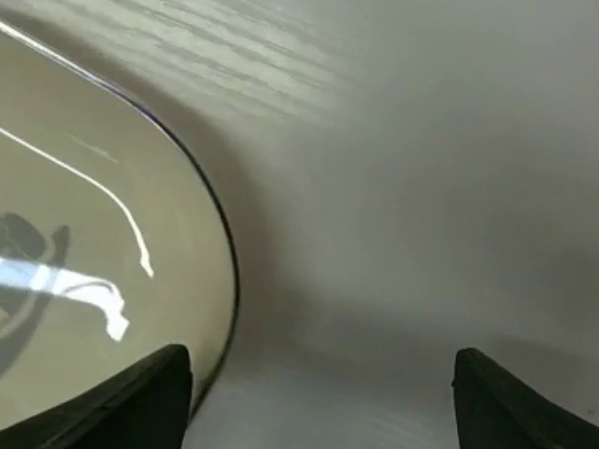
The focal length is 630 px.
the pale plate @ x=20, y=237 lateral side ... left
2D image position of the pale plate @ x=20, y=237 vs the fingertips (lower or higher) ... higher
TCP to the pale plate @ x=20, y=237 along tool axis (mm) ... 38
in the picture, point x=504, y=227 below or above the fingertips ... above
